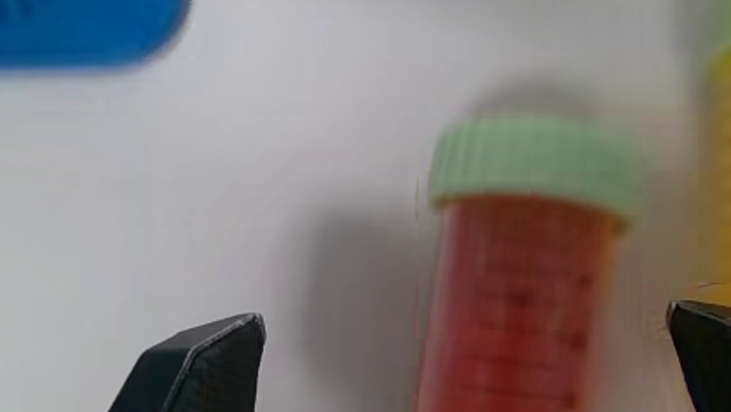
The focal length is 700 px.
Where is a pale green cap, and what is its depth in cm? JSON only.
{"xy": [538, 164], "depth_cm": 10.4}
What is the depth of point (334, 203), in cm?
13.0
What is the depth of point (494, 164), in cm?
10.6
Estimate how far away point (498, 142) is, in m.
0.11
